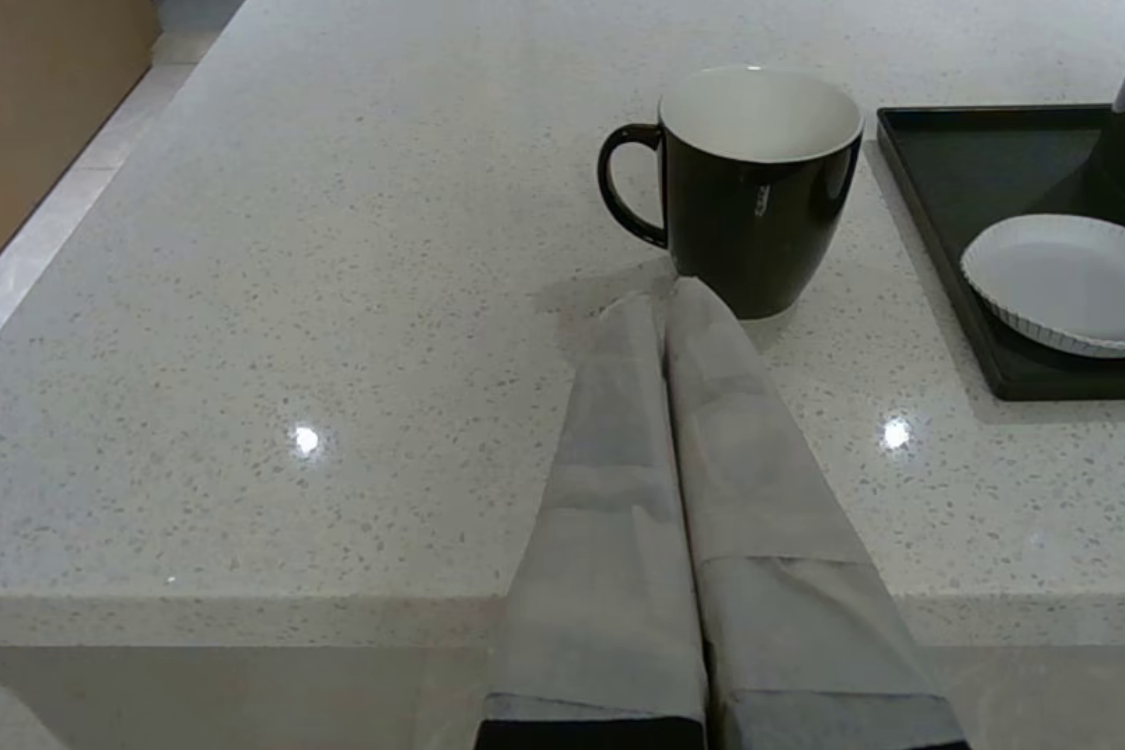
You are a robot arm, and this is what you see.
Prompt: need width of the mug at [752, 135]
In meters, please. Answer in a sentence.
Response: The real-world width of the mug at [752, 135] is close to 0.098 meters.

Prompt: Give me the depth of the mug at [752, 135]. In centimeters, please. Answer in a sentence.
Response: Looking through the camera, the mug at [752, 135] is about 45.3 centimeters away.

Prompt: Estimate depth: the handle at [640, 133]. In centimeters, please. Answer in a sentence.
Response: In this image, the depth of the handle at [640, 133] is roughly 42.6 centimeters.

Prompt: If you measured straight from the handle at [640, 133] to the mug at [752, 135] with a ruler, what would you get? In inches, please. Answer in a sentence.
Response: Taking depth into account, the handle at [640, 133] and the mug at [752, 135] are 2.5 inches apart.

